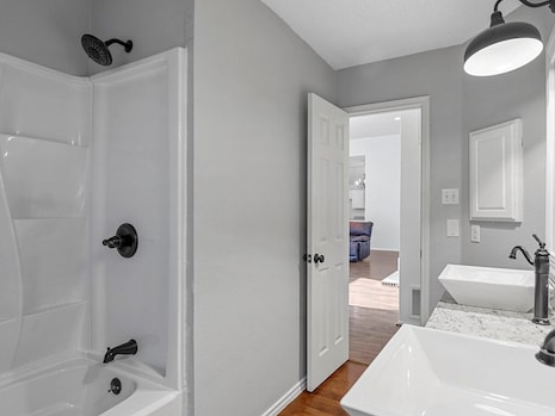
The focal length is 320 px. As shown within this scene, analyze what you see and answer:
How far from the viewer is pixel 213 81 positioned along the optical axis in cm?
161

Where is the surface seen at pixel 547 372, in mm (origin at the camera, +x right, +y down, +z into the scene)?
(771, 470, 859)

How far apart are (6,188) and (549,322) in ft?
8.13

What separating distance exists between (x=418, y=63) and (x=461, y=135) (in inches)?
26.7

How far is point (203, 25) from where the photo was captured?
155 centimetres

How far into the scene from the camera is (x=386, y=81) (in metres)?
2.60

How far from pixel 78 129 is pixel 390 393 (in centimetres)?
204

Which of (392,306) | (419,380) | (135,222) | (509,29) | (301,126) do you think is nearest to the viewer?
(419,380)

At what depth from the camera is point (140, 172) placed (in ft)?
5.73

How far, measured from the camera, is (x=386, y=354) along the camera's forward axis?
36.0 inches

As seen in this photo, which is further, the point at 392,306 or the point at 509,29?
the point at 392,306

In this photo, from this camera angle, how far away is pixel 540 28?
1.75 meters

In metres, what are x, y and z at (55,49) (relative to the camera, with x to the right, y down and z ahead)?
(-1.19, -0.86, 1.84)

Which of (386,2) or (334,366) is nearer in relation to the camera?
(386,2)

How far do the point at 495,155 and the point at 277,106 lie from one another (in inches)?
57.7

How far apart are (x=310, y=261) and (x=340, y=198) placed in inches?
26.2

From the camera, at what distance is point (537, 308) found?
47.6 inches

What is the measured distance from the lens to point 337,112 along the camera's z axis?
2.56m

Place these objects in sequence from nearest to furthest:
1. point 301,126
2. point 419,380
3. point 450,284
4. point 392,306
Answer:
point 419,380
point 450,284
point 301,126
point 392,306

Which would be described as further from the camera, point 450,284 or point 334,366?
point 334,366

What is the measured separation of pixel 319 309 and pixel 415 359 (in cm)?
138

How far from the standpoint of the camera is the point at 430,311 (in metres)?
2.41

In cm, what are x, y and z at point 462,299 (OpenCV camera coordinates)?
(89, 44, 148)
